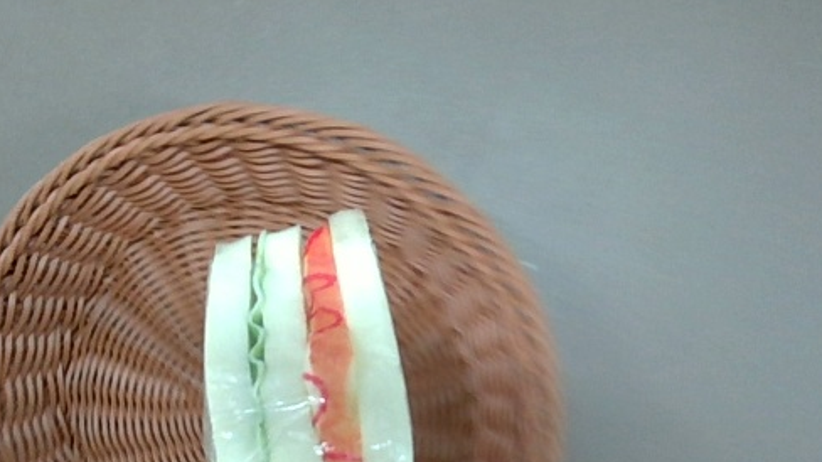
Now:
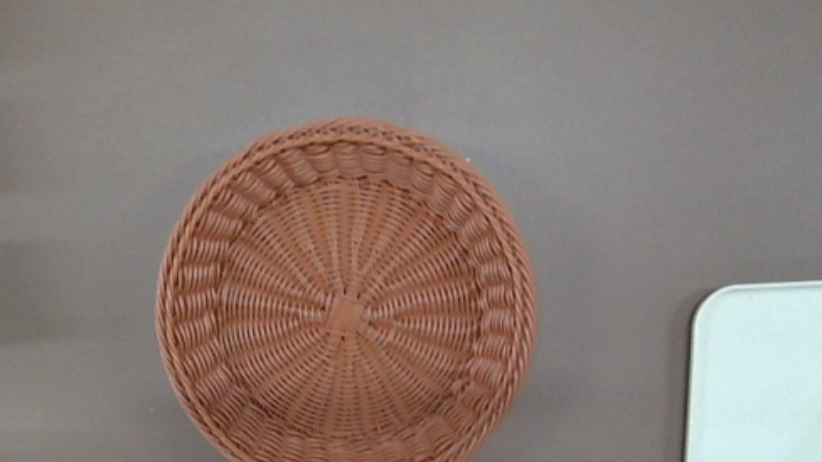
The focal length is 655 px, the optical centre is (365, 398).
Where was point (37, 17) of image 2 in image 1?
out of view
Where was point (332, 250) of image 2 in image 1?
hidden
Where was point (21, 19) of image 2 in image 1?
out of view
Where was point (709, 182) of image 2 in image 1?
out of view
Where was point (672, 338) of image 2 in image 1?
out of view
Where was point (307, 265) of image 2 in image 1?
hidden
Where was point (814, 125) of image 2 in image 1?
out of view
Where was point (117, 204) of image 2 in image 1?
out of view
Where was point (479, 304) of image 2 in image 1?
out of view
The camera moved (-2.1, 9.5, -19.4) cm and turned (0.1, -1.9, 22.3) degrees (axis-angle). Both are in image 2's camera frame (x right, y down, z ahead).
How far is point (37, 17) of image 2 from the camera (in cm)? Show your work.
Same point in image 1: out of view, so can't triangulate
Depth ≈ 51.0 cm
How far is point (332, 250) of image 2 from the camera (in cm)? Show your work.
Same point in image 1: hidden, so can't triangulate
Depth ≈ 53.3 cm
